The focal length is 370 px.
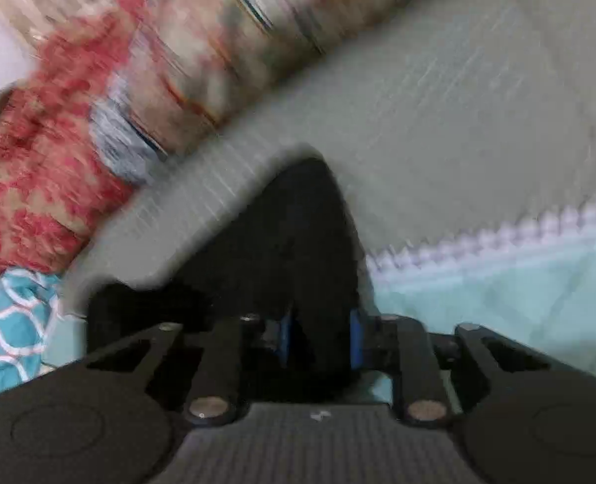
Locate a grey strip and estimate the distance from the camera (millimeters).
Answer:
(475, 94), 159 millimeters

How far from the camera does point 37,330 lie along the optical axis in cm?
53.0

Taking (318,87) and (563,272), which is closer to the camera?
(563,272)

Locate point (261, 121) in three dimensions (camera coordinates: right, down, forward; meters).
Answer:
(-0.031, -0.098, 0.293)

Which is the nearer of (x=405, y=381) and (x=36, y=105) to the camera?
(x=405, y=381)

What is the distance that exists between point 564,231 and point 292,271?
114 millimetres

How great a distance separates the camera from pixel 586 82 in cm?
11.6

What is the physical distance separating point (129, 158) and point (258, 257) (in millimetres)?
336

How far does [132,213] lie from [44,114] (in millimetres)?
524

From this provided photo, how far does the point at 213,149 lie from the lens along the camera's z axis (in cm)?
32.6

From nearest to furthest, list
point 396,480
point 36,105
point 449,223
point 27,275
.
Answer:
point 396,480 < point 449,223 < point 27,275 < point 36,105

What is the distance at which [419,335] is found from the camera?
8.6cm

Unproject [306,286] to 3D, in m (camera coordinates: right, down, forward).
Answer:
(0.004, 0.019, 0.157)

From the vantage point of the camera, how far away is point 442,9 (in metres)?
0.208

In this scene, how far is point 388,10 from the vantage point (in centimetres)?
26.0

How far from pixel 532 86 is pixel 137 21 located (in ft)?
2.164

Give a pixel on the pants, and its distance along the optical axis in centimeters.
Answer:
(307, 233), 17.3 centimeters

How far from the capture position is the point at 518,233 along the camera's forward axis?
0.119 m

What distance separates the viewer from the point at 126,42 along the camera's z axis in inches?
21.80
